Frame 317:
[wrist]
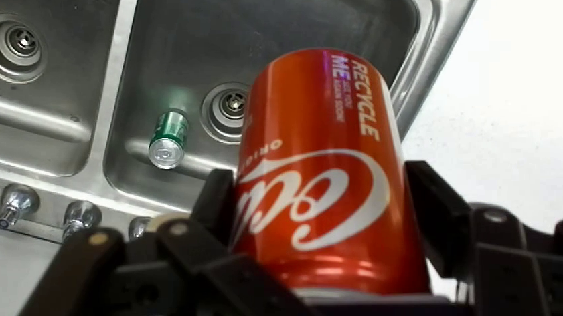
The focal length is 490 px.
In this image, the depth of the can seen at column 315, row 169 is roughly 13.8 cm.
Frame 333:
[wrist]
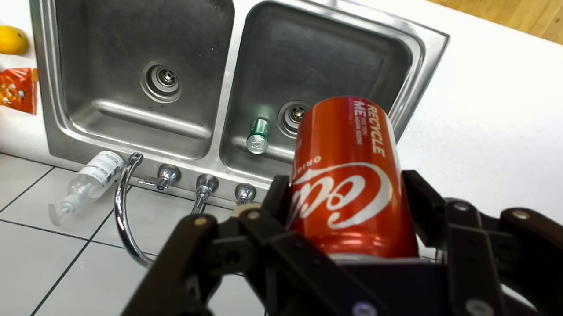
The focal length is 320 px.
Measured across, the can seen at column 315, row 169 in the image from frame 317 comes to 5.1 cm.
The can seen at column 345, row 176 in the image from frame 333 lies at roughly 13.7 cm from the camera.
